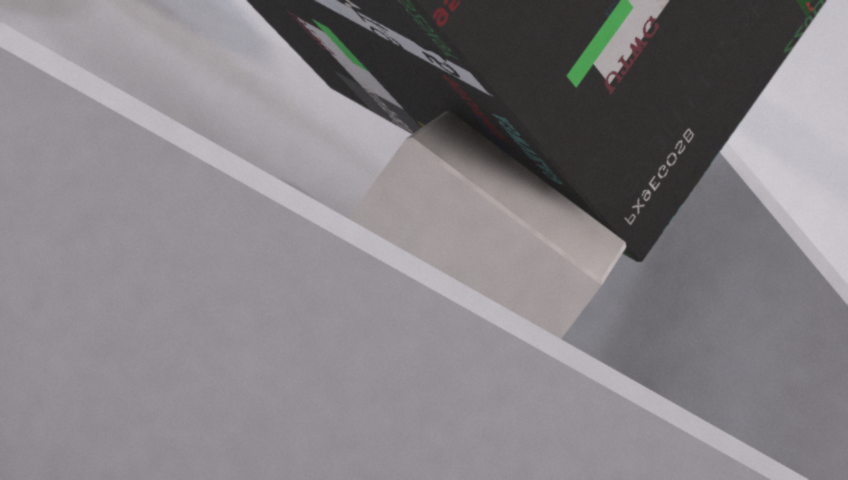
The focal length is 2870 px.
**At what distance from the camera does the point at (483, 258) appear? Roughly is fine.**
643 millimeters from the camera.

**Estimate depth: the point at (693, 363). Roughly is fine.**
It's about 744 millimeters away.

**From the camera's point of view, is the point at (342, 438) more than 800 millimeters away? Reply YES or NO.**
NO.

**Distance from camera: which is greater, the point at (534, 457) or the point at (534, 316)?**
I'd go with the point at (534, 316).

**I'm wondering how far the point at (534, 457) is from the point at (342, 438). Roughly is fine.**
roughly 34 millimeters

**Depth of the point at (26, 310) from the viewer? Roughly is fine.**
Estimated at 451 millimeters.

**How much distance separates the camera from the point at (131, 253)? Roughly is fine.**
Looks like 451 millimeters.

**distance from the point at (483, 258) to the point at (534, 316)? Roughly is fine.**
Estimated: 17 millimeters.

